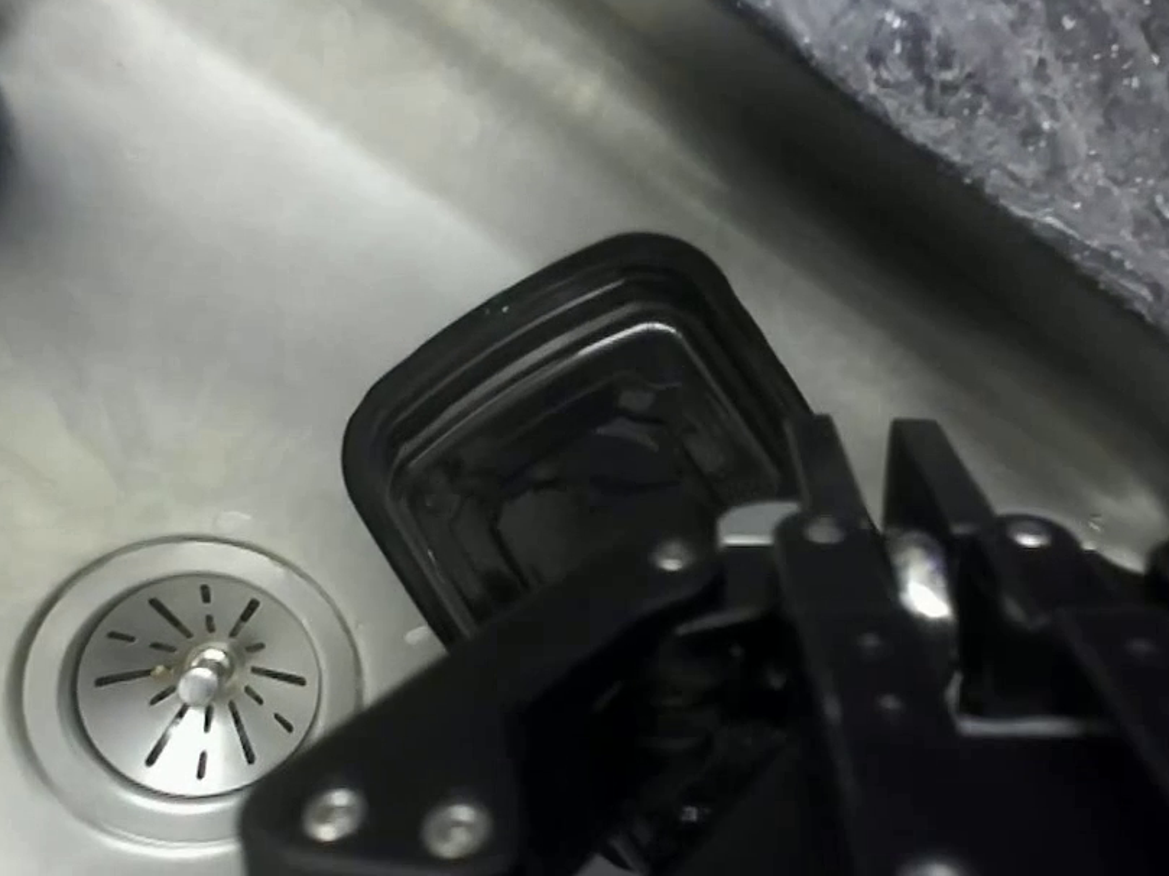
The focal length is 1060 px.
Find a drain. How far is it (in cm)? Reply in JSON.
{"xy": [197, 664], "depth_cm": 39.1}
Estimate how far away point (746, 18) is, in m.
0.224
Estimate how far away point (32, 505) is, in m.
0.371
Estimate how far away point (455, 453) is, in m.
0.353
